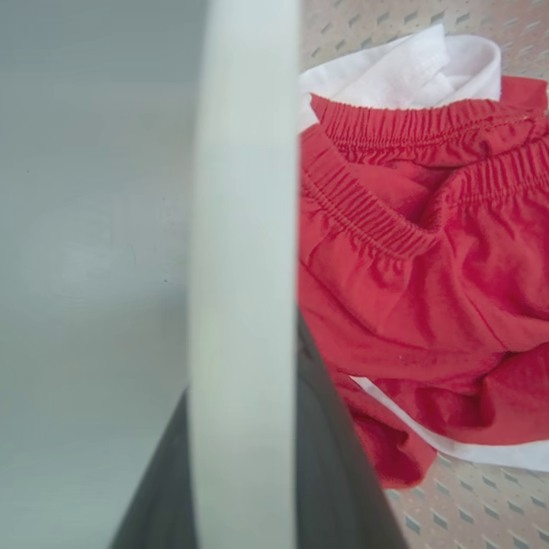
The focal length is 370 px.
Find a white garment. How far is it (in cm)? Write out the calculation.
Location: (431, 69)
Endpoints: (392, 42), (402, 108)
Size in the image = √((402 − 392)² + (108 − 42)²) = 67 px
Physical size ≈ 2.7 cm
Distance = focal length × physical size / size in the image = 370 × 2.7 / 67 = 14.9 cm
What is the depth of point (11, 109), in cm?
17.4
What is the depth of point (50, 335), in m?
0.196
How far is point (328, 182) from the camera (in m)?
0.133
